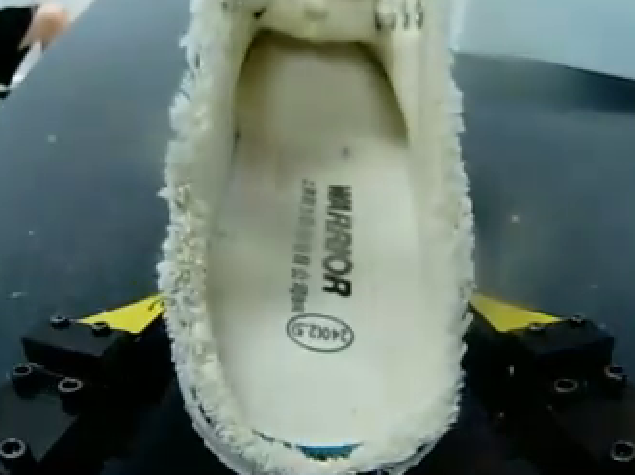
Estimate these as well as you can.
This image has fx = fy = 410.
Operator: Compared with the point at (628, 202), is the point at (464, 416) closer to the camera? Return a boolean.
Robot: True
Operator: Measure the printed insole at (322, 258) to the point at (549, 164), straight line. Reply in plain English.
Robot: Around 16.7 cm, point to point.
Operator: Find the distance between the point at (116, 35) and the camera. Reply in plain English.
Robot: Close to 28.2 cm.
